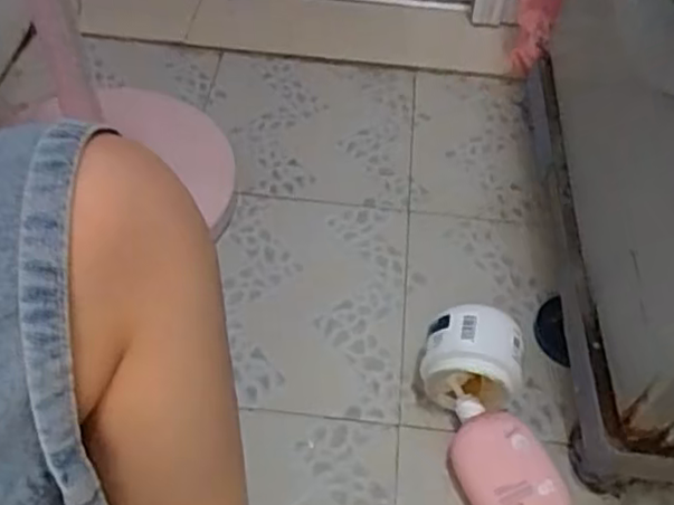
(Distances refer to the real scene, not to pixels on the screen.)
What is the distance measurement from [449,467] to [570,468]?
0.127 m

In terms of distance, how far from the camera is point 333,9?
124.4cm

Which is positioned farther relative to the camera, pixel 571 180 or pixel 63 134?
pixel 571 180

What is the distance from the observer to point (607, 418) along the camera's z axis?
667 millimetres

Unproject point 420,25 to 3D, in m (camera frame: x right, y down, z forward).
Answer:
(0.137, -0.371, 1.166)

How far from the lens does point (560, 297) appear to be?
0.834 m

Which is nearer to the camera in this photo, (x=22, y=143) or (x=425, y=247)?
(x=22, y=143)

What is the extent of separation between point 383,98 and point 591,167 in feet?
1.178

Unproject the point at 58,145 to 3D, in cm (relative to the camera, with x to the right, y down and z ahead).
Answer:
(-11.6, -4.5, 30.1)

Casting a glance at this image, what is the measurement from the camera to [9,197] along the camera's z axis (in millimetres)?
292

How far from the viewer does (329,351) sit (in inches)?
31.44

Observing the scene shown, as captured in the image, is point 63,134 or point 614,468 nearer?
point 63,134

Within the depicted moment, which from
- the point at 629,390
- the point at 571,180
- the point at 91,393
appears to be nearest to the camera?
the point at 91,393

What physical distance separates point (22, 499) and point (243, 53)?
2.920ft

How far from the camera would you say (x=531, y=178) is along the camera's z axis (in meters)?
0.940

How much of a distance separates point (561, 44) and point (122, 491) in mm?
873

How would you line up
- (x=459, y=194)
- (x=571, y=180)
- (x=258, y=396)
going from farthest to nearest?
(x=459, y=194), (x=571, y=180), (x=258, y=396)

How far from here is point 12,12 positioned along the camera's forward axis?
1015 millimetres

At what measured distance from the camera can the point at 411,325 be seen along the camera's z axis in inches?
32.33

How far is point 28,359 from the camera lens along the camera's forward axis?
0.294m

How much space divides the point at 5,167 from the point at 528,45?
914mm

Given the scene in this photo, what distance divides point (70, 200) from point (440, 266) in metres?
0.635

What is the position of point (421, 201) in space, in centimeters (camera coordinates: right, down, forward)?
(11.3, -6.8, 94.7)
